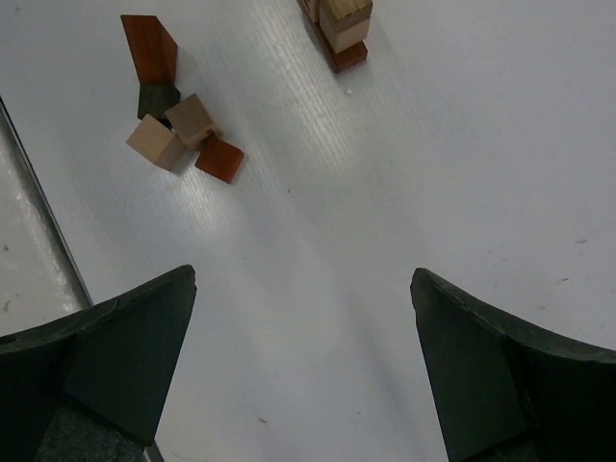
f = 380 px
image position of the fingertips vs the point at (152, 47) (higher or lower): lower
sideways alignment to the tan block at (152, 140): left: 0.125 m
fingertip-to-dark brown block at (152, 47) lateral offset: left: 0.131 m
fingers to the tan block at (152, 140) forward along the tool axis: 0.163 m
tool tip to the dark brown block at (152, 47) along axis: 0.229 m
